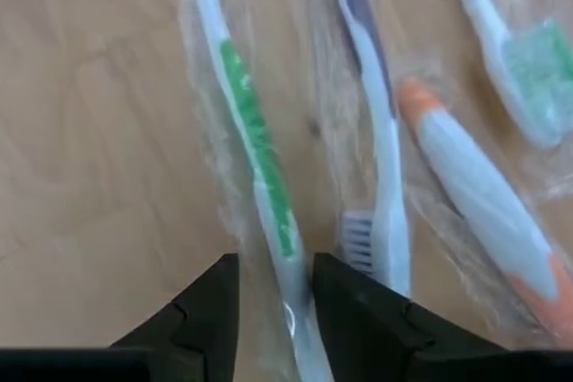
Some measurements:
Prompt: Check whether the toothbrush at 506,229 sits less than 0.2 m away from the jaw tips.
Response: yes

